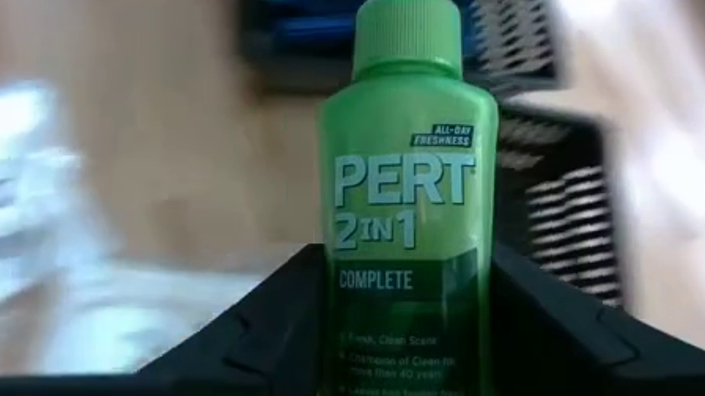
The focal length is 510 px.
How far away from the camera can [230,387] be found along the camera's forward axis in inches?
1.91

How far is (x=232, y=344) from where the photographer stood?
0.213 feet

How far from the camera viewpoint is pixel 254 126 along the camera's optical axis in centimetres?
24.9

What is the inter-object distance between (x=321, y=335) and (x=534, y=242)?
7.71 inches

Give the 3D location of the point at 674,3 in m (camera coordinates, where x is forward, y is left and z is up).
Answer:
(0.351, -0.228, 0.137)

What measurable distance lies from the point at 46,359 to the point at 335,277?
148 millimetres

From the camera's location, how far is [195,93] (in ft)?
0.809

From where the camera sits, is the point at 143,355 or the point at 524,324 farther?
the point at 143,355

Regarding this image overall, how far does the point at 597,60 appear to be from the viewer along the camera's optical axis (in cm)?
31.7

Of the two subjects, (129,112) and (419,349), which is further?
(129,112)

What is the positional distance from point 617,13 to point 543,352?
0.335m

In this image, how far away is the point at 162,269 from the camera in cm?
20.5

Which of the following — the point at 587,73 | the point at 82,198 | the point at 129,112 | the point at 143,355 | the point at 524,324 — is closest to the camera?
the point at 524,324

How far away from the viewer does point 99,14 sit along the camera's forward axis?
9.69 inches

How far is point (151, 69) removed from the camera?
244 mm

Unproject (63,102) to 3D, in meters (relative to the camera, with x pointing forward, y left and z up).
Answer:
(0.230, 0.130, 0.043)

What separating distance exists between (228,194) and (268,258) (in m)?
0.035

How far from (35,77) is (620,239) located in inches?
10.85

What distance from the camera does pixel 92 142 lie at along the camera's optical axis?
0.228 m

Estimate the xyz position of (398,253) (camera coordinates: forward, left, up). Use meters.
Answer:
(0.087, -0.008, -0.009)

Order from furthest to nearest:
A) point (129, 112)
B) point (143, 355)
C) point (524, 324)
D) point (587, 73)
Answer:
point (587, 73) > point (129, 112) > point (143, 355) > point (524, 324)

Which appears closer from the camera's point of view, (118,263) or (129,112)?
(118,263)
